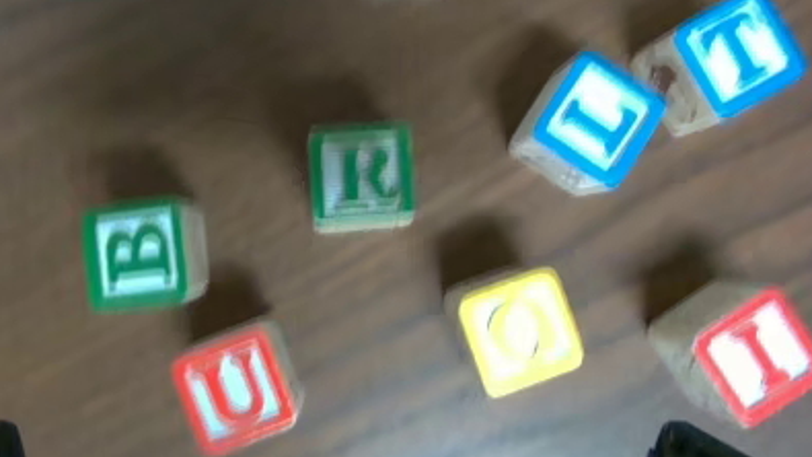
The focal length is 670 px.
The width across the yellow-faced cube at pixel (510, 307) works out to three centimetres.
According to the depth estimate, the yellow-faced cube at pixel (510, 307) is nineteen centimetres from the camera.
